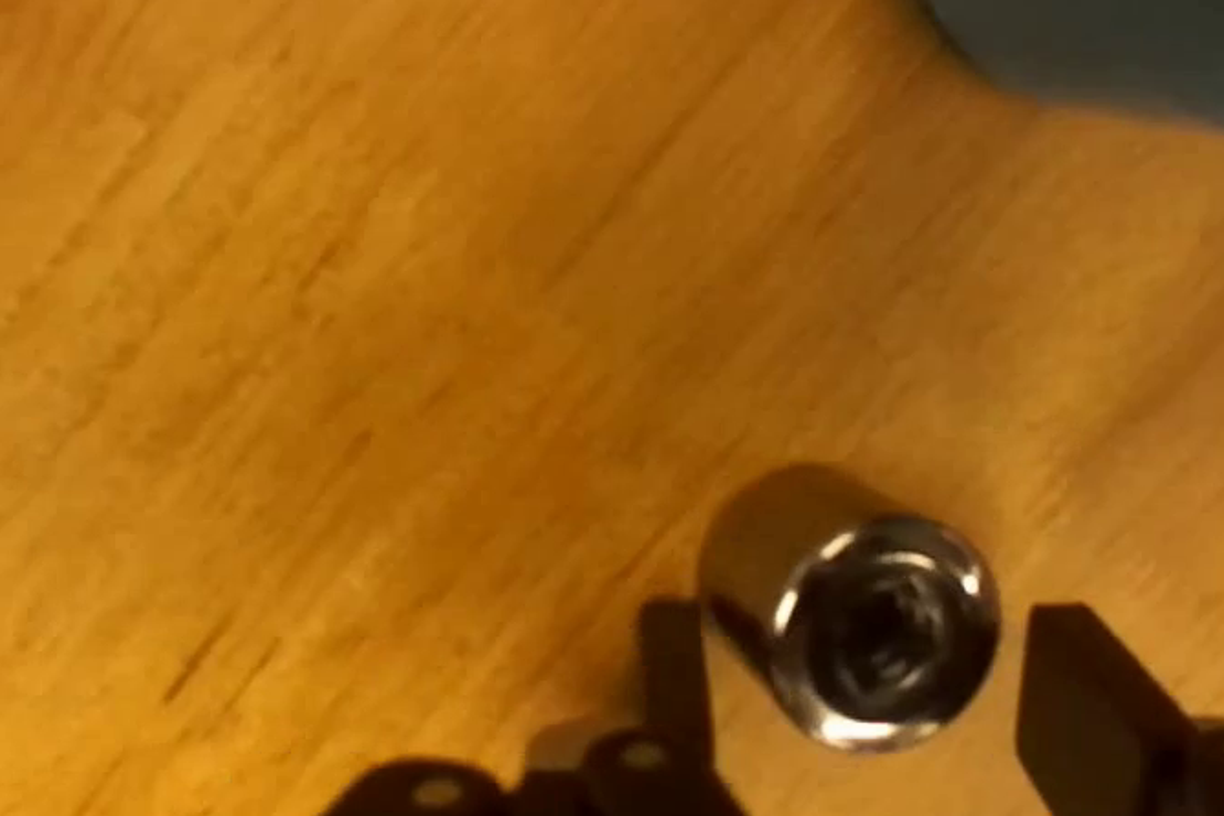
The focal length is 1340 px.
The small metal cylinder seen at x=849, y=591 measures 3.6 cm across.
